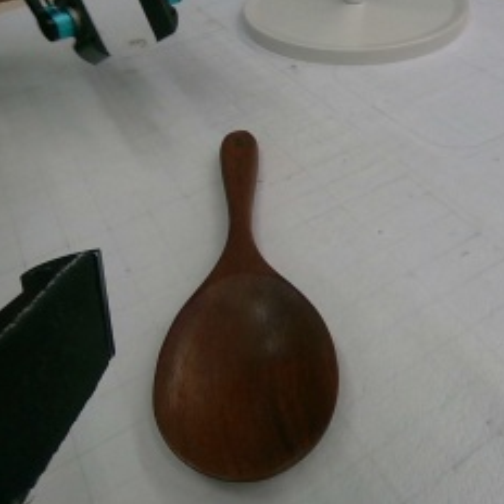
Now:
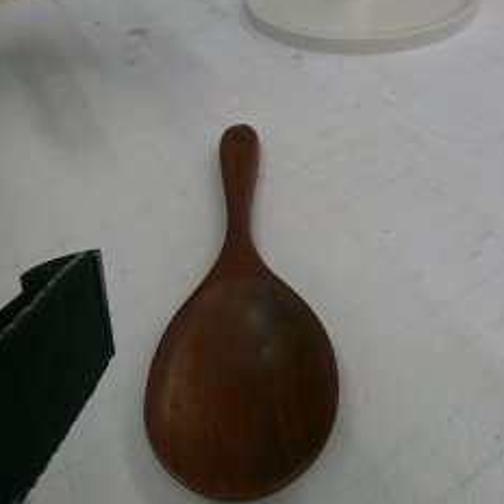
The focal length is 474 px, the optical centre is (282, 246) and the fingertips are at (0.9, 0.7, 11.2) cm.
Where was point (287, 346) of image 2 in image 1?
[289, 339]
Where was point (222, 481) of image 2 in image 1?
[229, 463]
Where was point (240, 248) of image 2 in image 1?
[241, 247]
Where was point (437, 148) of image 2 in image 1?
[428, 154]
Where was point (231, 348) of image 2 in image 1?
[235, 341]
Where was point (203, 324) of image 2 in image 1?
[207, 319]
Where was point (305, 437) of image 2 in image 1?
[307, 423]
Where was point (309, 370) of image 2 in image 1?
[310, 361]
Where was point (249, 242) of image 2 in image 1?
[250, 242]
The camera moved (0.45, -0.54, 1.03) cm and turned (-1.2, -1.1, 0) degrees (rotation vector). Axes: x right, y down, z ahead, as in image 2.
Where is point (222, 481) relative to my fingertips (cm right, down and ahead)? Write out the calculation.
In image 1: (229, 463)
Lens distortion: small
Corrected for the turn = (229, 463) rotated by (1.2, 1.1, 0) degrees = (239, 451)
Shift in y = 451 − 481 = -30 px
Pixels from centre = 451 − 246 = 205 px
Depth = (focal length × move down − pixels from centre × move ahead) / shift = (474 × (-0.54) − 205 × 1.03) / (-30) = (-255.96 − 211.15) / (-30) = -467.11 / (-30) = 15.6 cm
Right of the camera = (x − centre x) × depth / focal length = (222 − 282) × 15.6 / 474 = -2.0 cm
Down from the camera = (y − centre y) × depth / focal length = (481 − 246) × 15.6 / 474 = 7.7 cm
From the fingertips = (right, down, depth) − fingertips = (-2.0, 7.7, 15.6) − (0.9, 0.7, 11.2) = (-2.9, 7.0, 4.4) cm
If I closed now, would that point be between the fingertips? no
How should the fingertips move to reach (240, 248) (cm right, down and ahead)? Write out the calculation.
In image 1: (241, 247)
Lens distortion: small
Corrected for the turn = (241, 247) rotated by (1.2, 1.1, 0) degrees = (250, 237)
Shift in y = 237 − 248 = -11 px
Pixels from centre = 237 − 246 = -9 px
Depth = (focal length × move down − pixels from centre × move ahead) / shift = (474 × (-0.54) − (-9) × 1.03) / (-11) = (-255.96 − (-9.27)) / (-11) = -246.69 / (-11) = 22.4 cm
Right of the camera = (x − centre x) × depth / focal length = (240 − 282) × 22.4 / 474 = -2.0 cm
Down from the camera = (y − centre y) × depth / focal length = (248 − 246) × 22.4 / 474 = 0.1 cm
From the fingertips = (right, down, depth) − fingertips = (-2.0, 0.1, 22.4) − (0.9, 0.7, 11.2) = (-2.9, -0.6, 11.2) cm
If I closed now, would that point be between the fingertips? no
